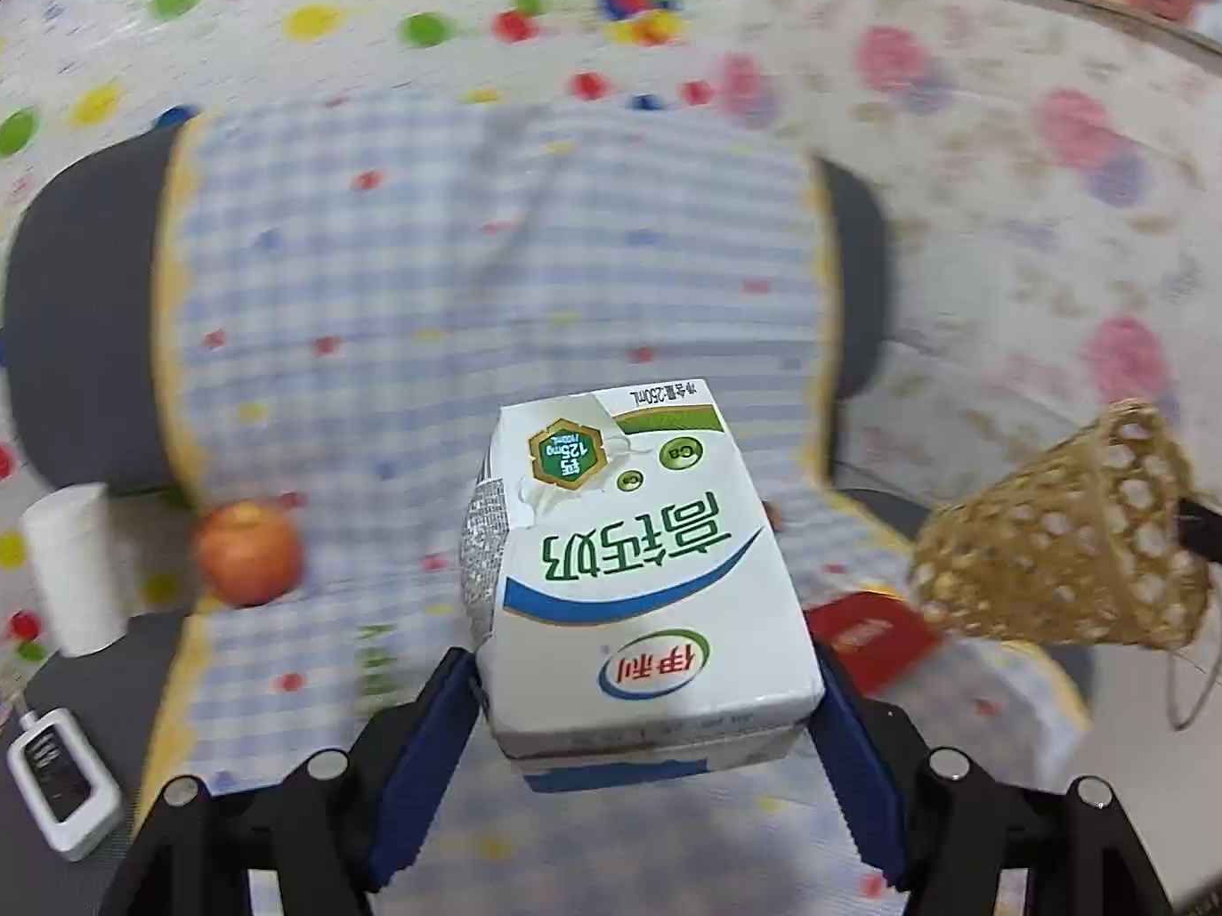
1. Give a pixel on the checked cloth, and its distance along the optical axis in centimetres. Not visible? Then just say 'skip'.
(480, 294), 34.4 cm
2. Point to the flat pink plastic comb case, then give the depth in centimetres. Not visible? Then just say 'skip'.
skip
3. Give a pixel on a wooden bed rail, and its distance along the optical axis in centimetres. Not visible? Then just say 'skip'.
skip
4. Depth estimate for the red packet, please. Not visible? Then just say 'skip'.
32.2 cm
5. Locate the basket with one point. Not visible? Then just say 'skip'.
(1058, 543)
